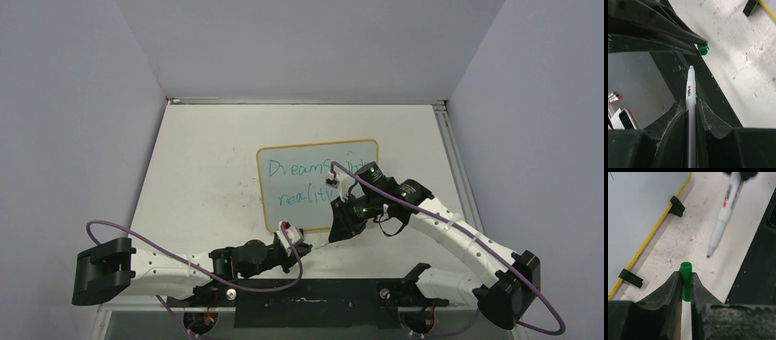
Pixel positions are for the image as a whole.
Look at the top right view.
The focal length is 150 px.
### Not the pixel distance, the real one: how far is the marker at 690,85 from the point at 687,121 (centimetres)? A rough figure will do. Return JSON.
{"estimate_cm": 5}

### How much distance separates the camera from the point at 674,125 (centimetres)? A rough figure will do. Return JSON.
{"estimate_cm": 8}

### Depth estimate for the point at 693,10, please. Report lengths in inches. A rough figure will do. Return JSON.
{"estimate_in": 12}

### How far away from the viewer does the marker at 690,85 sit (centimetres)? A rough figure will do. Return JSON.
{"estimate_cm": 16}

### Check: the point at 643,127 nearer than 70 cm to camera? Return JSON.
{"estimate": true}

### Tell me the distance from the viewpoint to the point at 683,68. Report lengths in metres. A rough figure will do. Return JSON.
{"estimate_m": 0.36}

